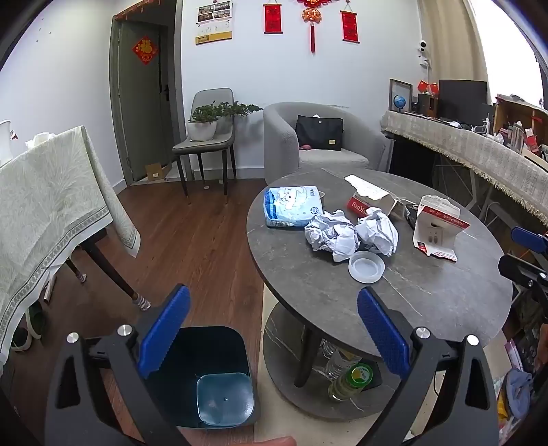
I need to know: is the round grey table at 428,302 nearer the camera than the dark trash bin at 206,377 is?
yes

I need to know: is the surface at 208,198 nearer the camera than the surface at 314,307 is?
no

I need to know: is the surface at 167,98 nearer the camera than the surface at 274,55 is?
no

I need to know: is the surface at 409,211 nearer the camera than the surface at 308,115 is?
yes

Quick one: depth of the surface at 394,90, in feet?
4.2 feet

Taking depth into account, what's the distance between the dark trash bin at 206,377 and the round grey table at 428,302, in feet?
2.1 feet

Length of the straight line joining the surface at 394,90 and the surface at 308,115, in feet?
2.8 feet

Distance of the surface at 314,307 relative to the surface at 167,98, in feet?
9.6 feet

